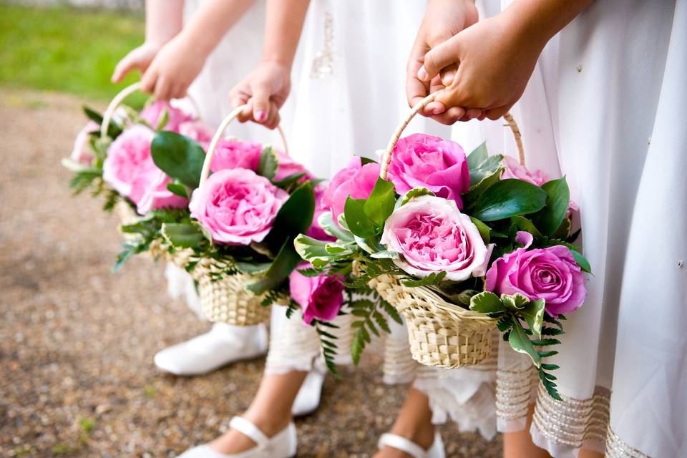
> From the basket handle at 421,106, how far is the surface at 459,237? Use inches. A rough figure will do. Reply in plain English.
roughly 5 inches
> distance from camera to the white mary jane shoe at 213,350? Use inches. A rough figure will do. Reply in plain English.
The depth is 50 inches.
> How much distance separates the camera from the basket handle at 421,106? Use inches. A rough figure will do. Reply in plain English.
31 inches from the camera.
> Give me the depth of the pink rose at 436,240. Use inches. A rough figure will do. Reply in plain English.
Maybe 29 inches.
